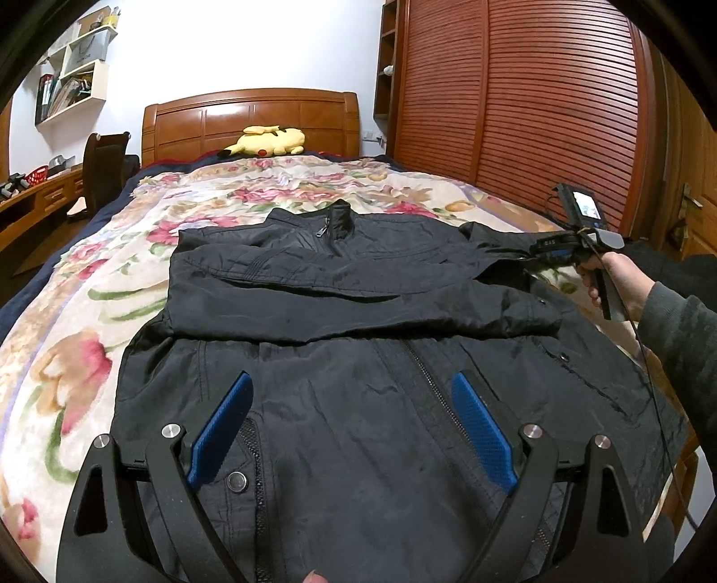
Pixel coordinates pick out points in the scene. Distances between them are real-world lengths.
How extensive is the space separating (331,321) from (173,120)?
168.3cm

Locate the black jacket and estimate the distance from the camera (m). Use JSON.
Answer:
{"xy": [341, 323], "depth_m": 0.264}

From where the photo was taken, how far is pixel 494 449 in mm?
65

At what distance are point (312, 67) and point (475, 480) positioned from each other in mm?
1992

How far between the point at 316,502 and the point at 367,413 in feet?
0.23

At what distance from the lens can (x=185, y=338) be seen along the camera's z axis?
0.733ft

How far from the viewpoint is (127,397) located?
0.521 feet

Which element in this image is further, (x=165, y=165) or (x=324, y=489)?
(x=165, y=165)

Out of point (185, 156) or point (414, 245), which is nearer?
point (414, 245)

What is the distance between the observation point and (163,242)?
425mm

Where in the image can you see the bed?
(67,323)

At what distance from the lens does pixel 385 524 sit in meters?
0.11

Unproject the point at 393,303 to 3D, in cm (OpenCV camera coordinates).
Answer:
(4.5, 0.2, 28.7)

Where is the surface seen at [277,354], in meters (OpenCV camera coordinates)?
(-0.060, 0.043, 0.221)

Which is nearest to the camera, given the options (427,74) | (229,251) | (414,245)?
(229,251)

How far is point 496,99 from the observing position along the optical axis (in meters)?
0.72

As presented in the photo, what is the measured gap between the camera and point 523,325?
0.836 ft

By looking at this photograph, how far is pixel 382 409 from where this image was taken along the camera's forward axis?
0.18 metres

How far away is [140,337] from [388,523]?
246 millimetres
